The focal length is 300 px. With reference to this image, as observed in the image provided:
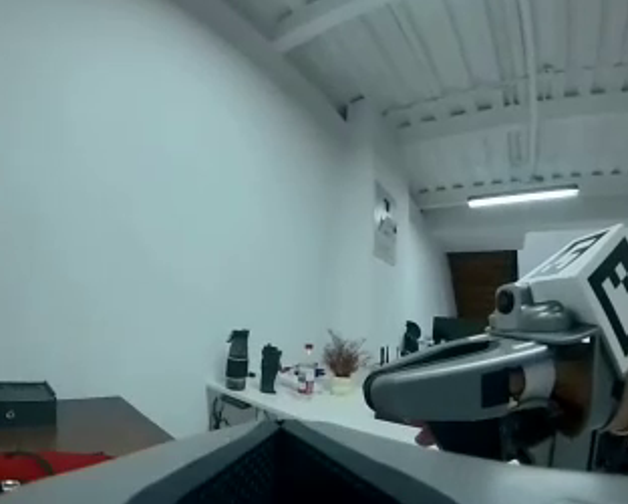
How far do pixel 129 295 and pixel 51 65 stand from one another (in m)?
0.839

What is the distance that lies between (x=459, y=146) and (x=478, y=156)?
0.320 metres

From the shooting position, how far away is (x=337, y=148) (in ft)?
7.507

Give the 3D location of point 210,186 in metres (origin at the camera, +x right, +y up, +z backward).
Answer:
(-0.443, 0.291, -1.261)

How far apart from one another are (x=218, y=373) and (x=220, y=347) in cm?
11.8

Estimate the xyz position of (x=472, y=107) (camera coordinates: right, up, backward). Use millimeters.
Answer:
(1360, 1227, -2408)

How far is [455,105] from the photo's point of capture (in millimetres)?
2410

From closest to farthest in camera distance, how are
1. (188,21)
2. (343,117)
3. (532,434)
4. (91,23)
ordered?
(532,434)
(91,23)
(188,21)
(343,117)

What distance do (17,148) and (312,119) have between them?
1.750m

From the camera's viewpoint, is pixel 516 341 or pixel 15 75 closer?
pixel 516 341

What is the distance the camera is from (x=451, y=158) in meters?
3.196

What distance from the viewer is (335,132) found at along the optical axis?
229.4 centimetres

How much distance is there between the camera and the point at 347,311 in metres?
2.013

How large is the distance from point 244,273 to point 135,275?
0.537m

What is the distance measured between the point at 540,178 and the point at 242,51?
3607 mm

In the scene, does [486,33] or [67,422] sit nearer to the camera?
[67,422]

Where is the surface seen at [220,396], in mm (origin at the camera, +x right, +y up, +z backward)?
(-376, -595, -1127)

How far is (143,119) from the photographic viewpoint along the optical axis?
1.003 meters

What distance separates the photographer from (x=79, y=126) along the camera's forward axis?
795 mm

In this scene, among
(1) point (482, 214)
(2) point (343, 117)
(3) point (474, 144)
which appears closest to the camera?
(2) point (343, 117)

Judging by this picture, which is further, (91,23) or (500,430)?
(91,23)

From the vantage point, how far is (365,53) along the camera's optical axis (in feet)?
6.435

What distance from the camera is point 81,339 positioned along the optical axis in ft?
2.489
